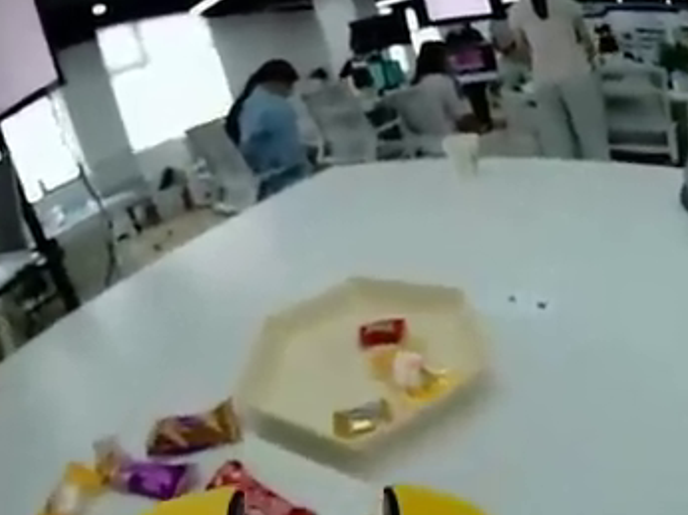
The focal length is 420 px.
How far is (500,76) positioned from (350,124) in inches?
42.25

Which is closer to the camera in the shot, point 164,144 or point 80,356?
point 80,356

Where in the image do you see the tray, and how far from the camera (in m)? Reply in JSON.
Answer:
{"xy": [372, 362], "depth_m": 0.346}

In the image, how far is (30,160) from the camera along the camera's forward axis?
3533 millimetres

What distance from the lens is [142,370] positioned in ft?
1.404

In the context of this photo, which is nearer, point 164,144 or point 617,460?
point 617,460

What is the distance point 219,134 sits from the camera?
2.013 metres

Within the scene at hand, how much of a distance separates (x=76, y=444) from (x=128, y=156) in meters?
4.833

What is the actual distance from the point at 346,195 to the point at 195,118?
4.823 meters

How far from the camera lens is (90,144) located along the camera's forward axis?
4034 mm

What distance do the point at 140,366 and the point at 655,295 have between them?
569mm

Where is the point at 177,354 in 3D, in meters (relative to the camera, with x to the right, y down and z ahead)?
(-0.189, 0.110, 0.445)

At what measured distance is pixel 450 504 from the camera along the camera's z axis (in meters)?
0.087

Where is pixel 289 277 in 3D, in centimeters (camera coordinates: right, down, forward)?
(-7.4, 2.7, 57.0)

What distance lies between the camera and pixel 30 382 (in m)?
0.455

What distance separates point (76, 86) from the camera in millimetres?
3805

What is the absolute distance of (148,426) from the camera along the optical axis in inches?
13.28

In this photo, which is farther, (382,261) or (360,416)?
(382,261)
